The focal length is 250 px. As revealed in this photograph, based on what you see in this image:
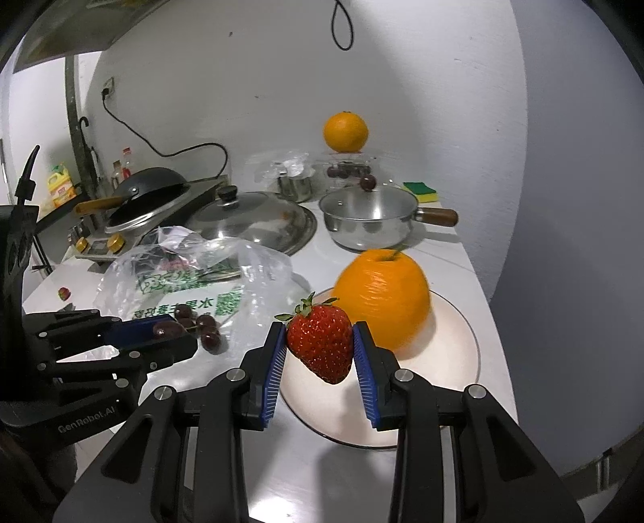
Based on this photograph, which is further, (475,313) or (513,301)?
(513,301)

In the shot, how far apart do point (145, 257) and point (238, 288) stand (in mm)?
180

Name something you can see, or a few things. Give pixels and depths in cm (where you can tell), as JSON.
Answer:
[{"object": "orange", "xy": [382, 300], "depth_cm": 18.3}, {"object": "red strawberry", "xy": [321, 347], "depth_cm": 10.6}, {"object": "sponge", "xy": [420, 191]}]

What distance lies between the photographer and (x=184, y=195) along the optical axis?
53.8cm

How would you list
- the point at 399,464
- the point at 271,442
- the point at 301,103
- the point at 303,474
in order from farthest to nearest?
the point at 301,103, the point at 271,442, the point at 303,474, the point at 399,464

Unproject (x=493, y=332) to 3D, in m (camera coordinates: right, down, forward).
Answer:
(0.202, 0.080, 0.226)

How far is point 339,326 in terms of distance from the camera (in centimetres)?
11.0

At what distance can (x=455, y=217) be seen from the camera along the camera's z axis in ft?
1.150

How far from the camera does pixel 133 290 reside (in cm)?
31.1

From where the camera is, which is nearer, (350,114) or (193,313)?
(193,313)

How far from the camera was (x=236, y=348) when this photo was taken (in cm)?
24.8

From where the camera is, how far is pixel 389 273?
190mm

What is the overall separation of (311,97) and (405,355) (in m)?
0.631

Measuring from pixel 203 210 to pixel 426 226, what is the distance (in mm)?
450

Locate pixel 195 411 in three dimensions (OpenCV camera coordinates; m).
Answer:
(-0.039, 0.048, 0.062)

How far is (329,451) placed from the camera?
0.159 m

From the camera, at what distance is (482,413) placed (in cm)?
5.3

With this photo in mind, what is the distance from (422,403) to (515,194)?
2.514ft
